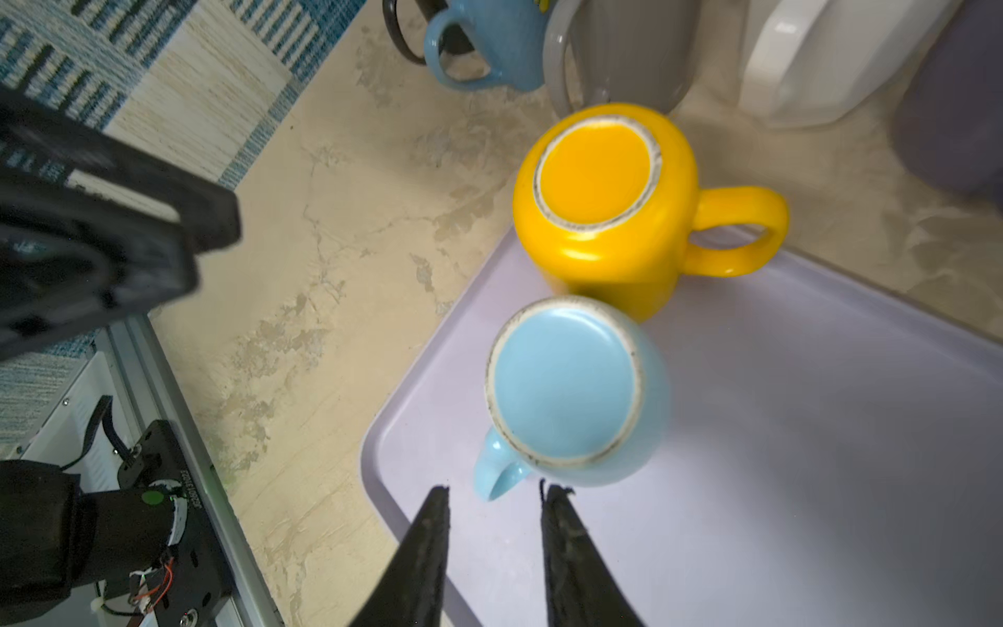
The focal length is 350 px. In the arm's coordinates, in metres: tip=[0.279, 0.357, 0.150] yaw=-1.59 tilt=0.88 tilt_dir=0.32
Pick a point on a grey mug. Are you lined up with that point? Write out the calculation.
Grey mug: pixel (632, 37)
Going straight down, the gripper lands at: (575, 474)
Gap right in the image ≈ 0.061 m
Gap up in the image ≈ 0.214 m
Image right, in the arm's axes = (cos(yaw), sin(yaw)) = (cos(-1.59), sin(-1.59)) = (-0.019, -1.000)
Image up, in the arm's axes = (-sin(yaw), cos(yaw)) = (1.000, -0.019)
Move = gap right · image right + gap up · image up = 0.061 · (-0.019, -1.000) + 0.214 · (1.000, -0.019) = (0.213, -0.065) m
New position = tip + move = (0.279, 0.357) + (0.213, -0.065) = (0.492, 0.292) m
Length of the move = √(0.213² + (-0.065)²) = 0.223 m
Lined up (within 0.02 m)? 0.223 ≥ 0.02, so no
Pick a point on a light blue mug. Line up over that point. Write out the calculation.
Light blue mug: pixel (576, 384)
Going straight down, the gripper lands at: (575, 474)
Gap right in the image ≈ 0.020 m
Gap up in the image ≈ 0.034 m
Image right, in the arm's axes = (cos(yaw), sin(yaw)) = (cos(-1.59), sin(-1.59)) = (-0.019, -1.000)
Image up, in the arm's axes = (-sin(yaw), cos(yaw)) = (1.000, -0.019)
Move = gap right · image right + gap up · image up = 0.020 · (-0.019, -1.000) + 0.034 · (1.000, -0.019) = (0.034, -0.021) m
New position = tip + move = (0.279, 0.357) + (0.034, -0.021) = (0.313, 0.336) m
Length of the move = √(0.034² + (-0.021)²) = 0.040 m
Already lined up (within 0.02 m)? 0.040 ≥ 0.02, so no
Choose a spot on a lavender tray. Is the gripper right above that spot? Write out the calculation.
Lavender tray: pixel (813, 503)
Going straight down, the gripper lands at: (575, 474)
Gap right in the image ≈ 0.112 m
Gap up in the image ≈ -0.010 m
Image right, in the arm's axes = (cos(yaw), sin(yaw)) = (cos(-1.59), sin(-1.59)) = (-0.019, -1.000)
Image up, in the arm's axes = (-sin(yaw), cos(yaw)) = (1.000, -0.019)
Move = gap right · image right + gap up · image up = 0.112 · (-0.019, -1.000) + (-0.010) · (1.000, -0.019) = (-0.012, -0.112) m
New position = tip + move = (0.279, 0.357) + (-0.012, -0.112) = (0.267, 0.245) m
Length of the move = √((-0.012)² + (-0.112)²) = 0.113 m
Lined up (within 0.02 m)? 0.113 ≥ 0.02, so no
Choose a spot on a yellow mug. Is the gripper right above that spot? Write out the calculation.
Yellow mug: pixel (611, 205)
Going straight down, the gripper lands at: (575, 474)
Gap right in the image ≈ 0.039 m
Gap up in the image ≈ 0.100 m
Image right, in the arm's axes = (cos(yaw), sin(yaw)) = (cos(-1.59), sin(-1.59)) = (-0.019, -1.000)
Image up, in the arm's axes = (-sin(yaw), cos(yaw)) = (1.000, -0.019)
Move = gap right · image right + gap up · image up = 0.039 · (-0.019, -1.000) + 0.100 · (1.000, -0.019) = (0.099, -0.041) m
New position = tip + move = (0.279, 0.357) + (0.099, -0.041) = (0.378, 0.316) m
Length of the move = √(0.099² + (-0.041)²) = 0.107 m
Lined up (within 0.02 m)? 0.107 ≥ 0.02, so no
